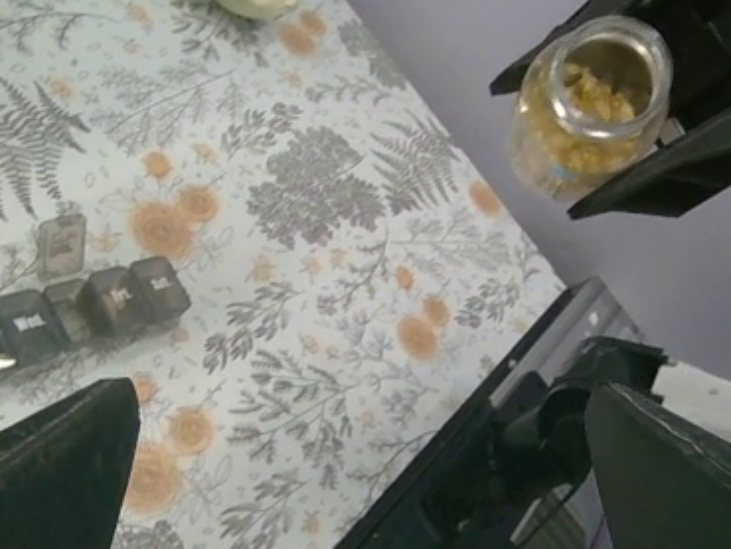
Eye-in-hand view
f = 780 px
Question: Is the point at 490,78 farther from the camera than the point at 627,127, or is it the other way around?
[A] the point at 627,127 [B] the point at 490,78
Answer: [B]

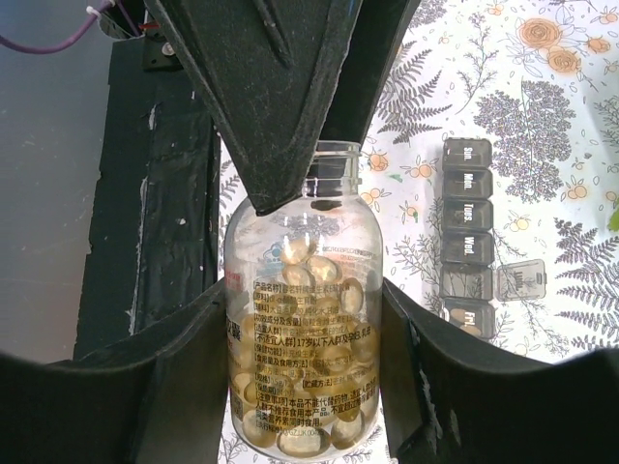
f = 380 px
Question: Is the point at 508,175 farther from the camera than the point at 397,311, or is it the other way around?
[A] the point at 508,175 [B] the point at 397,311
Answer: [A]

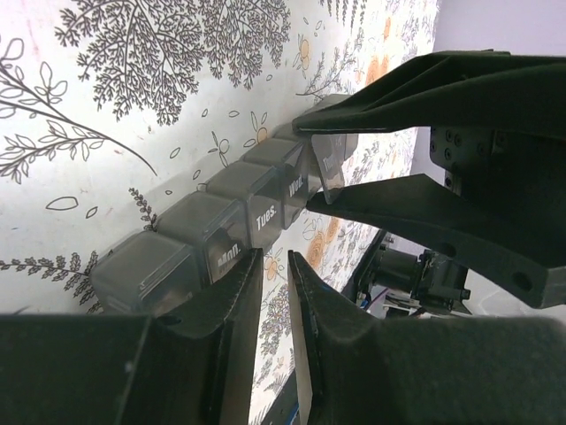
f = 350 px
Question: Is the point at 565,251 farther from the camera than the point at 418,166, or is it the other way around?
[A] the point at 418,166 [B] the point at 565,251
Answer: [A]

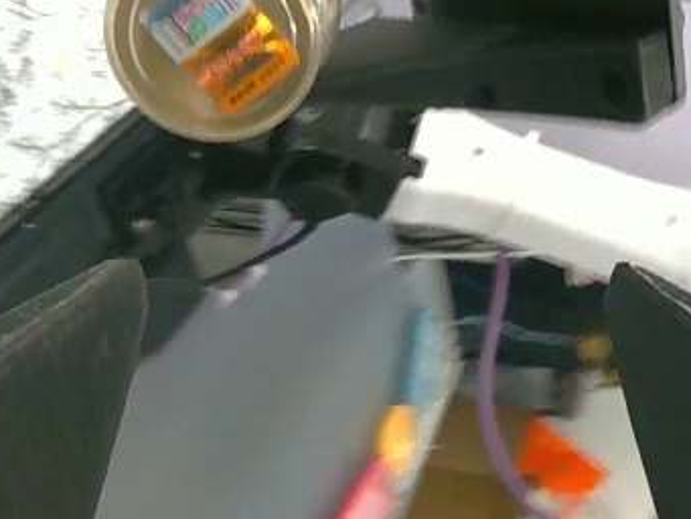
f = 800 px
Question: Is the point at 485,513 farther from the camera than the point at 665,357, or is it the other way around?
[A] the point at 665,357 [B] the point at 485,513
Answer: [B]

